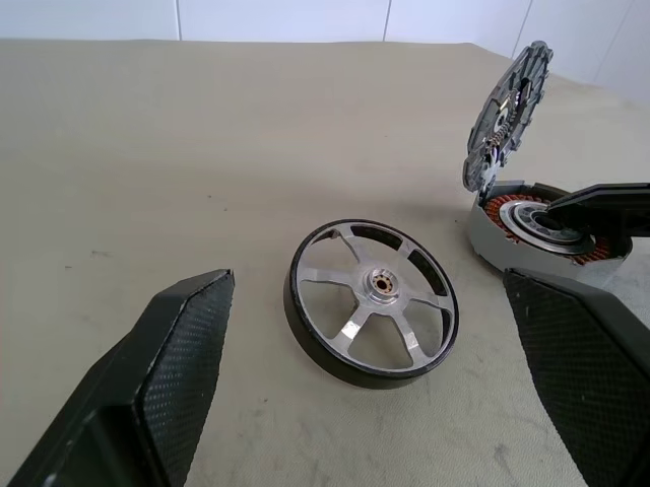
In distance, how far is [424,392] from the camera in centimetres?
18.0

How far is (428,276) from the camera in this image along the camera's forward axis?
21.6cm

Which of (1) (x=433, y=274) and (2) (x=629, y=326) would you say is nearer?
(2) (x=629, y=326)

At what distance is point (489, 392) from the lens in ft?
0.607

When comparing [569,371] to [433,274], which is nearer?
[569,371]

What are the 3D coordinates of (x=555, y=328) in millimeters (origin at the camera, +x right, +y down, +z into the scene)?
(47, 17, 80)

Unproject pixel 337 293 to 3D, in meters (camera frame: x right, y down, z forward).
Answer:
(0.008, 0.026, 0.220)

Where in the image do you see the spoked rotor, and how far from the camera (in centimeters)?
[371,302], 18.3 centimeters

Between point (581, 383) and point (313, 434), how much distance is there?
11.3 centimetres

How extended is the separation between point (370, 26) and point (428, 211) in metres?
0.645

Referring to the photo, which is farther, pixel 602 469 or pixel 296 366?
pixel 296 366

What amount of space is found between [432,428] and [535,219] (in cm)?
16.5

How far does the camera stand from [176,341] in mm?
68

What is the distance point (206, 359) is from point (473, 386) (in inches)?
5.81

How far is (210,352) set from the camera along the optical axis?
8.5cm

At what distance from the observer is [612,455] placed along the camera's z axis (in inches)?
2.50

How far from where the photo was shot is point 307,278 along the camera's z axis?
0.187 metres

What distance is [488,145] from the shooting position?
243 millimetres
